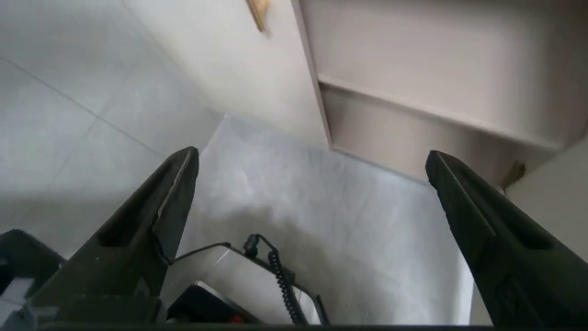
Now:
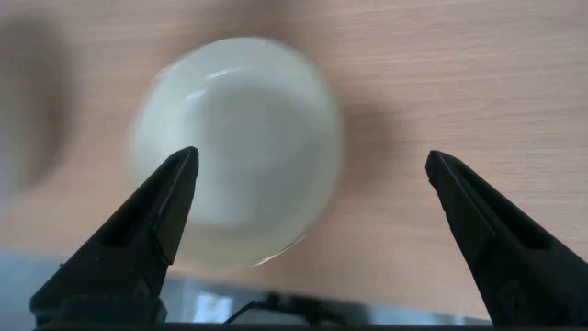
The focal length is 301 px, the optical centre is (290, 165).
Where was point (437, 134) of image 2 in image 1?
out of view
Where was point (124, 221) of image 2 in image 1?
on the gripper
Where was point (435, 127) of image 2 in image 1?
out of view
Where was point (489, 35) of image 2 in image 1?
out of view
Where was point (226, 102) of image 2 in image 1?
out of view
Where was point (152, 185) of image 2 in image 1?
on the gripper
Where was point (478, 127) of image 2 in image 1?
out of view
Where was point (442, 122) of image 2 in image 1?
out of view
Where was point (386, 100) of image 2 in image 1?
out of view
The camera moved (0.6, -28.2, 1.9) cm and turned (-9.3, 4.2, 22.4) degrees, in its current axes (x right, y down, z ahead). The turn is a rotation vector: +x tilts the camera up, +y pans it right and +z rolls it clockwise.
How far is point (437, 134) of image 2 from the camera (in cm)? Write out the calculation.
Same point in image 1: out of view, so can't triangulate
Estimated depth ≈ 19.2 cm
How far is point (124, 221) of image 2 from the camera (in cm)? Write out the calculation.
Same point in image 1: it moves with the camera, so can't triangulate
Estimated depth ≈ 8.0 cm
